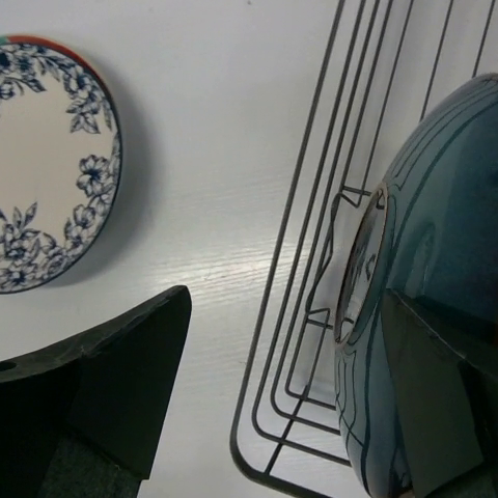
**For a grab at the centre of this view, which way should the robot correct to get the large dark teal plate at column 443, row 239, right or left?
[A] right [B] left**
A

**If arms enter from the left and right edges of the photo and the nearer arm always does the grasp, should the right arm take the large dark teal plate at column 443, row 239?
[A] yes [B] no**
A

